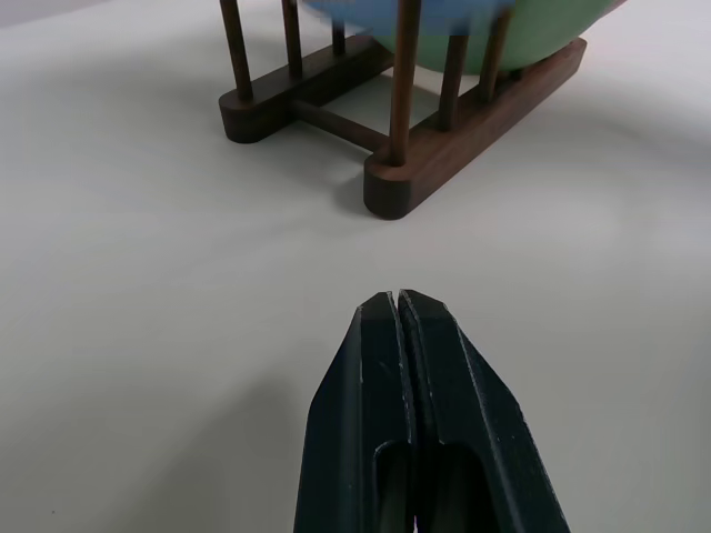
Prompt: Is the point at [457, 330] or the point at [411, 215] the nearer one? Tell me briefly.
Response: The point at [457, 330] is nearer the lens.

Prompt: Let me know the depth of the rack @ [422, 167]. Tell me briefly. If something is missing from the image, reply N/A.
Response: The depth is 16.3 centimetres.

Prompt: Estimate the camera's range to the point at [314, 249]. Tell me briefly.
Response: Close to 15.9 centimetres.

